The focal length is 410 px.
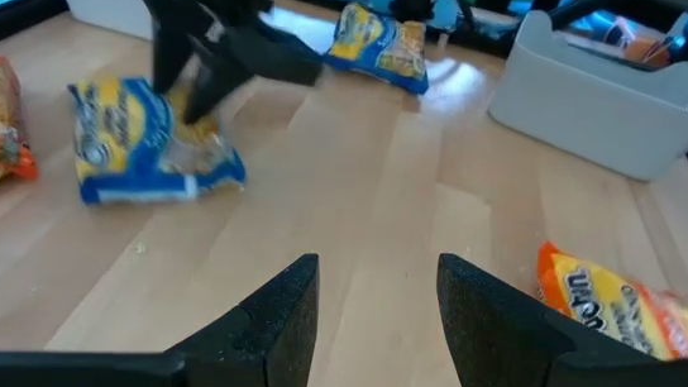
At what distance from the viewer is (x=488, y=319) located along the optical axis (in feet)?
0.249

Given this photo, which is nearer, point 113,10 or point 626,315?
point 626,315

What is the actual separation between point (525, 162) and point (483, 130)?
54mm

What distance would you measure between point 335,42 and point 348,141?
0.140 m

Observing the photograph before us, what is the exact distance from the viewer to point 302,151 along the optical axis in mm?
350

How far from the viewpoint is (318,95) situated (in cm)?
41.6

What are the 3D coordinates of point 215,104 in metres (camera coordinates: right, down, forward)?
(-0.090, -0.062, 0.284)

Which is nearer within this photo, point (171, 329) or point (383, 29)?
point (171, 329)

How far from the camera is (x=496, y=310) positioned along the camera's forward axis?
73mm

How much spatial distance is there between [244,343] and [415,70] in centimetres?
42.0

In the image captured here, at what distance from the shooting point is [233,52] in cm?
24.9

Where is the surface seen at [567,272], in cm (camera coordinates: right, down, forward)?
(14.6, 5.2, 26.7)

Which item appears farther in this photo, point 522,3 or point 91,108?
point 522,3

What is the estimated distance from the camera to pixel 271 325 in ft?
0.217

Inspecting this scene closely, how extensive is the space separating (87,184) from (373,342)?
0.666ft

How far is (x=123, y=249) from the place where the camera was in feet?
0.822

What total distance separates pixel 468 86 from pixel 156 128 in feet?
1.185

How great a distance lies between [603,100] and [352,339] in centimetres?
32.2

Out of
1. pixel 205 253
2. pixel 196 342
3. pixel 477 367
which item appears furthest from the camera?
pixel 205 253

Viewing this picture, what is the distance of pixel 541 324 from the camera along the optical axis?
6.8 centimetres

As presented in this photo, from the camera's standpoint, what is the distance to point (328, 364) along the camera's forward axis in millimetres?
223

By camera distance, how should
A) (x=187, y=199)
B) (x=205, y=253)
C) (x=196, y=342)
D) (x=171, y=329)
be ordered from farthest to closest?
(x=187, y=199), (x=205, y=253), (x=171, y=329), (x=196, y=342)

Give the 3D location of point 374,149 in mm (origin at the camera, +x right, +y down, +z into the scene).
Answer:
(28, -39, 370)
